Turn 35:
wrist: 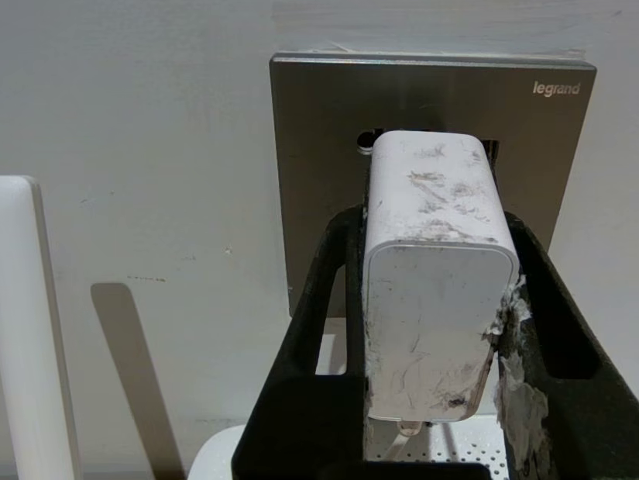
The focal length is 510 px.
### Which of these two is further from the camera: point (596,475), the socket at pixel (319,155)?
The socket at pixel (319,155).

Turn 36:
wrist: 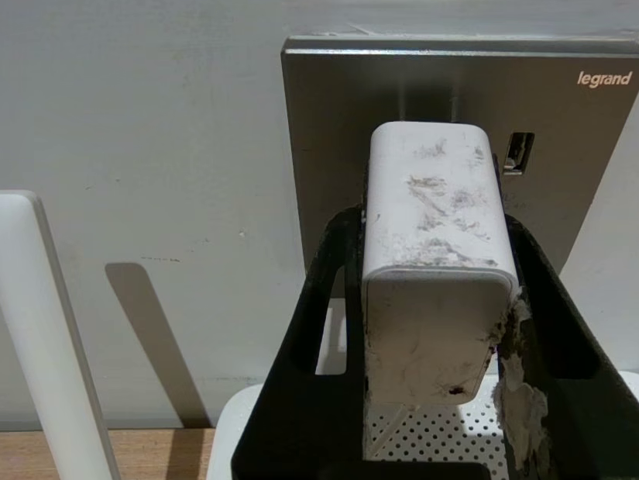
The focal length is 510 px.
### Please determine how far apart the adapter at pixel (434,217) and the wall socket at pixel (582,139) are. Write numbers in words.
Six centimetres.

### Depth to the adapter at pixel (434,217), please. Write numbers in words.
Ten centimetres.

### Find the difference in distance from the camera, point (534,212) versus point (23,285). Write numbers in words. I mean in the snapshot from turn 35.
Two centimetres.

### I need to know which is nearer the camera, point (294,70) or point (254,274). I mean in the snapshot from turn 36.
Point (294,70).

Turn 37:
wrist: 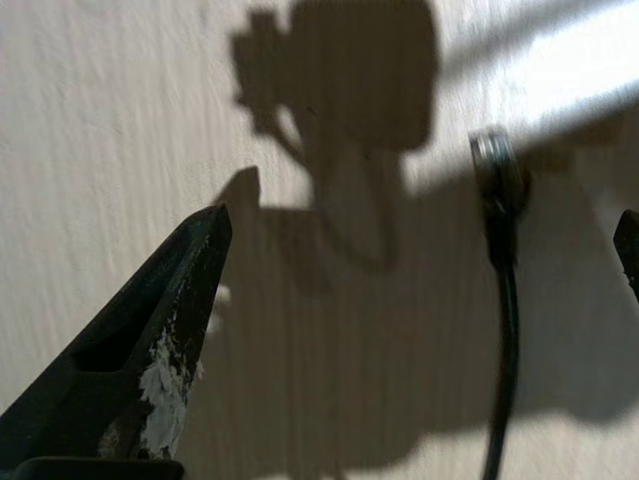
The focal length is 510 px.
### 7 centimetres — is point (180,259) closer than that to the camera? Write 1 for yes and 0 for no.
0

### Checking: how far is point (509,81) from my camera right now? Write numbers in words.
Fifteen centimetres.

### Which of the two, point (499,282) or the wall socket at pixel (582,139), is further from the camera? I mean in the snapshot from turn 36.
The wall socket at pixel (582,139).

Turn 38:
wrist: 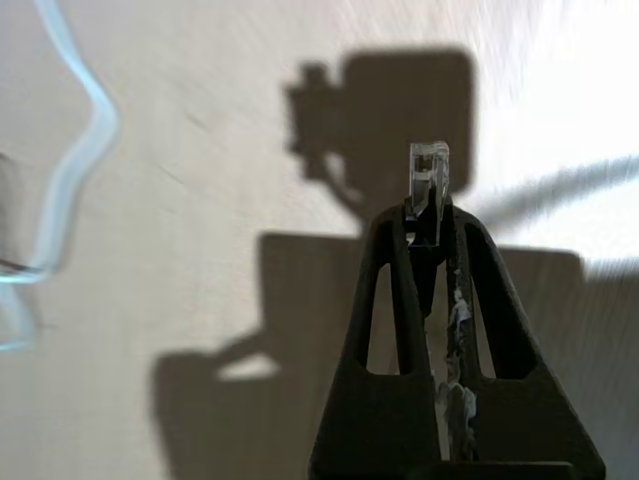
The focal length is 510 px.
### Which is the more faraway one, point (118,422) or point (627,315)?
Point (118,422).

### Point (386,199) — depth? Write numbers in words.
Nineteen centimetres.

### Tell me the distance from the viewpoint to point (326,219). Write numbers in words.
Twenty centimetres.

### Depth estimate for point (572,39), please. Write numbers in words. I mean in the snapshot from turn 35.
Thirteen centimetres.

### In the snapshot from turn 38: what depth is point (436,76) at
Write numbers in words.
Seventeen centimetres.

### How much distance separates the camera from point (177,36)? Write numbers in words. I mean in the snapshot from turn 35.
Fourteen centimetres.

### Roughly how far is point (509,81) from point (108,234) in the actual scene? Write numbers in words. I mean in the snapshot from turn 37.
Seventeen centimetres.

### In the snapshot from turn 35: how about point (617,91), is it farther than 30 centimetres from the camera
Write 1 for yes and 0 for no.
0

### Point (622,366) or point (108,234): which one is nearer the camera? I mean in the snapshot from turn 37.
Point (622,366).

